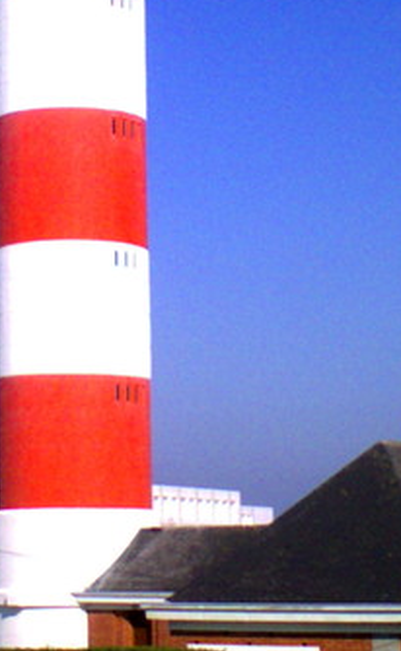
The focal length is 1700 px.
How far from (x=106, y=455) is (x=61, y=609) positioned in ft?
11.5

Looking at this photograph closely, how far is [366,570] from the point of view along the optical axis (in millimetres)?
32135

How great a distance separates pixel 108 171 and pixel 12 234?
255 cm

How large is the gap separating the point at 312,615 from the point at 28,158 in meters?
12.3

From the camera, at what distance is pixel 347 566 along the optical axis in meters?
32.5

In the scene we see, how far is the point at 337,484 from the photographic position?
35.3m

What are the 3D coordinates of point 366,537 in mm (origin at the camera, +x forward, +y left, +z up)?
(33161, -3217, -4080)

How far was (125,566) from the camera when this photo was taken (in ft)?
124

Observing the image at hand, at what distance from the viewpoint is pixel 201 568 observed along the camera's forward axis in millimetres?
36632

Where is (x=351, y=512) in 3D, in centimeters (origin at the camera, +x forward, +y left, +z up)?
(3420, -301, -371)

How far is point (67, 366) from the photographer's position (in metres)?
37.3

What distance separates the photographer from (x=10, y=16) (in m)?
38.0

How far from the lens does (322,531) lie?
1342 inches

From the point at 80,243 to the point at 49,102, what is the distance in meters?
3.25

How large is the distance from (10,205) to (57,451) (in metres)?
5.59

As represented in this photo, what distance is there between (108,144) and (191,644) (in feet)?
36.5

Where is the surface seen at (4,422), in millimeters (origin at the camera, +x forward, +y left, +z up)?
(38059, 4351, -2149)

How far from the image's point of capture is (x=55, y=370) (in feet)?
122
